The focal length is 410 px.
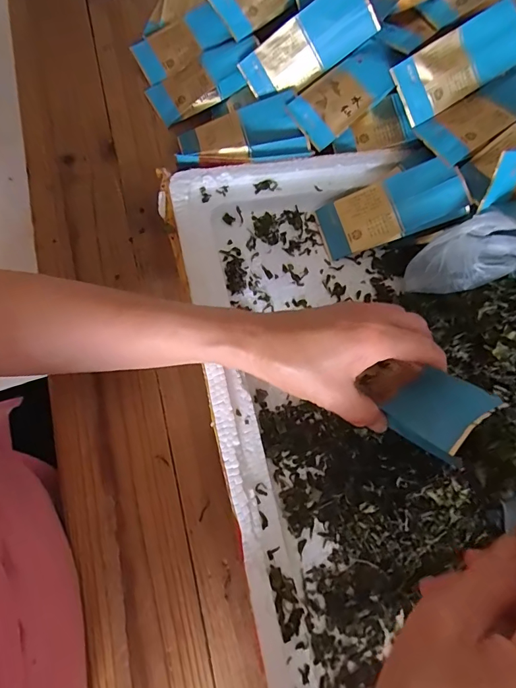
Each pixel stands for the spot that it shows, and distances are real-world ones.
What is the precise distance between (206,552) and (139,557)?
5.0 cm

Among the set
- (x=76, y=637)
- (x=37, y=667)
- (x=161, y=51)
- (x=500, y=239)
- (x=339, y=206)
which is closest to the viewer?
(x=37, y=667)

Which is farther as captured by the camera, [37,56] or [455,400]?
[37,56]

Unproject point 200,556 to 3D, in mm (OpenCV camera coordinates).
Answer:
(-44, 161, 326)

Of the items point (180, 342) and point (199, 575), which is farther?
point (199, 575)

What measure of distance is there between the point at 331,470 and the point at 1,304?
260 millimetres

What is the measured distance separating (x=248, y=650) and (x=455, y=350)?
272 mm

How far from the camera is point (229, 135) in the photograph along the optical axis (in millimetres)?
419

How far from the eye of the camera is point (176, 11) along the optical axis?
0.443 metres

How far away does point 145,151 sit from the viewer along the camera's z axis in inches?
17.08

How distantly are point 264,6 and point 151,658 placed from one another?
58.4 centimetres

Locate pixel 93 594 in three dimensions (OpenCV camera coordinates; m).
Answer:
(-0.118, 0.180, 0.312)

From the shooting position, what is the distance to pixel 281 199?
38.3cm

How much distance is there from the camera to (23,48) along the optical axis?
0.437 metres

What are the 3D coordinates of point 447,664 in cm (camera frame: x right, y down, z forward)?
(7.8, 13.0, 17.6)

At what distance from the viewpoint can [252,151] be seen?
14.66 inches

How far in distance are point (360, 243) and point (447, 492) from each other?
217 mm

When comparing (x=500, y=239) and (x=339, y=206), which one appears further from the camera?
(x=339, y=206)

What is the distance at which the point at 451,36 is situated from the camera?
0.349 metres

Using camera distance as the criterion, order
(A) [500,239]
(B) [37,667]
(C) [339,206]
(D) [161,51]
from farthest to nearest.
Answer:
(D) [161,51], (C) [339,206], (A) [500,239], (B) [37,667]

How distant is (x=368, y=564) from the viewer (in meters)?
0.311

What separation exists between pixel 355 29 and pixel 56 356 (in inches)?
15.40

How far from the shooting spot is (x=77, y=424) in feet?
1.117
